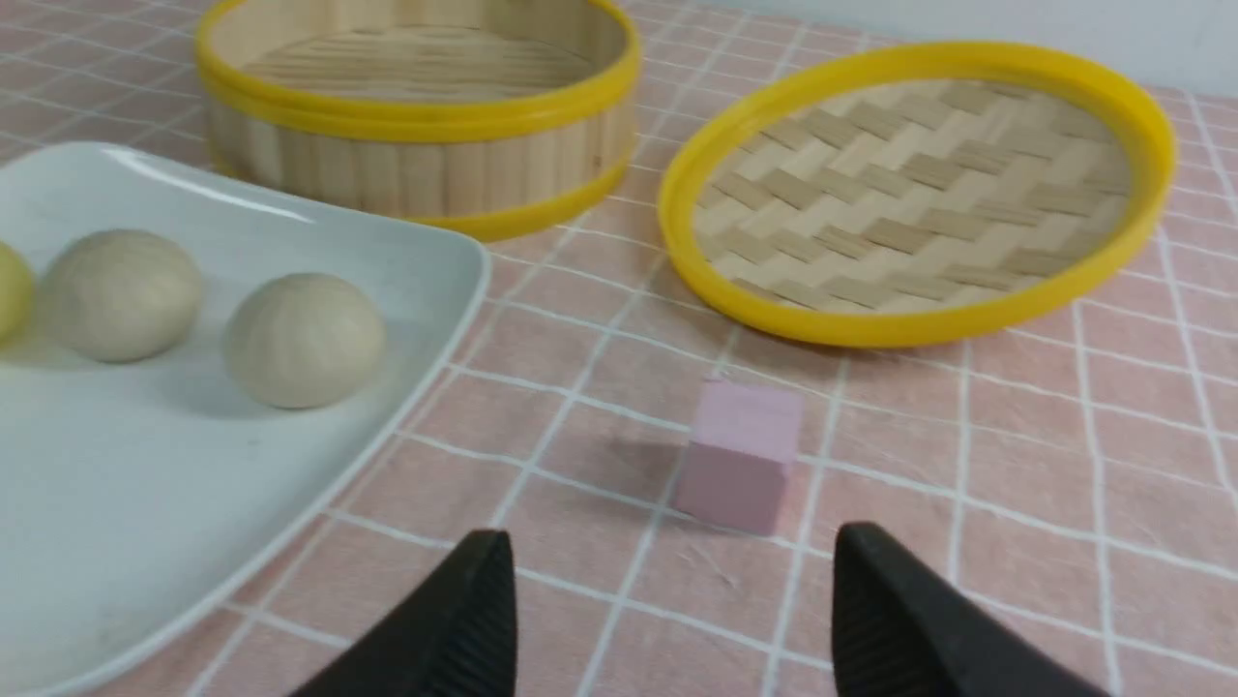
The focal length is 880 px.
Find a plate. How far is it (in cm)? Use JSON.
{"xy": [922, 192], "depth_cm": 43.1}
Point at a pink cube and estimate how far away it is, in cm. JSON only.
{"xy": [750, 417], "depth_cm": 28.2}
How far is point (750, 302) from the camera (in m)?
0.37
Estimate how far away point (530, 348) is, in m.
0.36
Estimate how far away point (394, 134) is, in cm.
37.8
